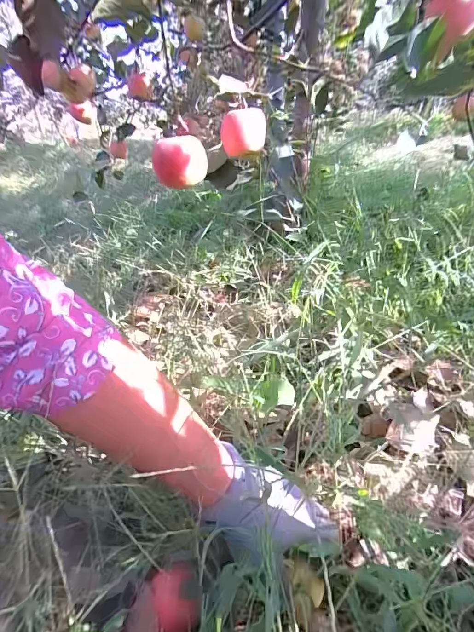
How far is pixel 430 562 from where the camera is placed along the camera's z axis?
35.6 cm

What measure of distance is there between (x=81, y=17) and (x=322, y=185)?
947 millimetres

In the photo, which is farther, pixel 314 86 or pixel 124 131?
pixel 124 131

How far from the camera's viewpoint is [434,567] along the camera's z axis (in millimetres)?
352

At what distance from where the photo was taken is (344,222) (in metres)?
1.030

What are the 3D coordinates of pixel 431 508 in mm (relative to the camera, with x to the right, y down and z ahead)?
(256, 252, 449)

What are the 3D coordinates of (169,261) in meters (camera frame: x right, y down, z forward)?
(-0.215, -0.172, 1.086)

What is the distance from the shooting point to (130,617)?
317 millimetres

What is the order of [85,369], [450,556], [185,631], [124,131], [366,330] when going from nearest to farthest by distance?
[85,369], [185,631], [450,556], [366,330], [124,131]

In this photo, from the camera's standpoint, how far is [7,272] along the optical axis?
0.679 feet

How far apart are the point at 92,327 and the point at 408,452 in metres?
0.472

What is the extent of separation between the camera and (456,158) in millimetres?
1452

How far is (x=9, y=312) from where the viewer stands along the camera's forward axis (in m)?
0.205

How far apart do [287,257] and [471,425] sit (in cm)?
72.5

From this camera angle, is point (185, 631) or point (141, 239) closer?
point (185, 631)

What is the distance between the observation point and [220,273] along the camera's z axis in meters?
1.046

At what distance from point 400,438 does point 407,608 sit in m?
0.211

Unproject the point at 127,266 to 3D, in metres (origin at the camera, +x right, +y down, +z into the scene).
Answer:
(-0.355, -0.160, 1.105)

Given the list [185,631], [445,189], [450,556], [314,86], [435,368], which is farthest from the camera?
[445,189]

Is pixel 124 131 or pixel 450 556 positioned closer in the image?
pixel 450 556

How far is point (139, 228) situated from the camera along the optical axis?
121.6 cm

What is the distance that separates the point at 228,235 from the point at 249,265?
0.118 metres

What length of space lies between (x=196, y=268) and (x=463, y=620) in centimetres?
91.4
